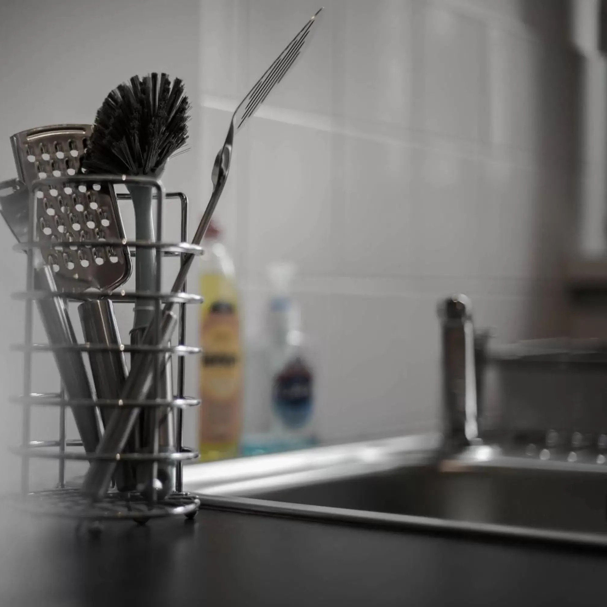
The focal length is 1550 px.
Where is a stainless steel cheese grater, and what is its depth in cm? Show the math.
Position in the image: (72, 208)
Opposite edges: (39, 126), (103, 288)
Size in the image = √((103 - 39)² + (288 - 126)²) = 174 px
Actual size ≈ 10.7 cm
Depth = focal length × actual size / size in the image = 1550 × 10.7 / 174 = 95.3 cm
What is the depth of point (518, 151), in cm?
194.7
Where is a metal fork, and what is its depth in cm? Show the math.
Position in the image: (169, 318)
Opposite edges: (89, 492), (319, 12)
Size in the image = √((319 - 89)² + (492 - 12)²) = 532 px
Actual size ≈ 31.9 cm
Depth = focal length × actual size / size in the image = 1550 × 31.9 / 532 = 92.9 cm
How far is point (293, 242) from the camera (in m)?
1.480
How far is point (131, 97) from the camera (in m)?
0.923
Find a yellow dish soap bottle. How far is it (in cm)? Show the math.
Position in the image: (219, 353)
Opposite edges: (214, 222), (219, 459)
Size in the image = √((219 - 214)² + (459 - 222)²) = 237 px
Actual size ≈ 20.5 cm
Depth = focal length × actual size / size in the image = 1550 × 20.5 / 237 = 134.1 cm
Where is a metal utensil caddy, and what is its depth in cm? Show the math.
Position in the image: (160, 401)
Opposite edges: (95, 527), (114, 175)
Size in the image = √((114 - 95)² + (527 - 175)²) = 353 px
Actual size ≈ 21.5 cm
Depth = focal length × actual size / size in the image = 1550 × 21.5 / 353 = 94.4 cm
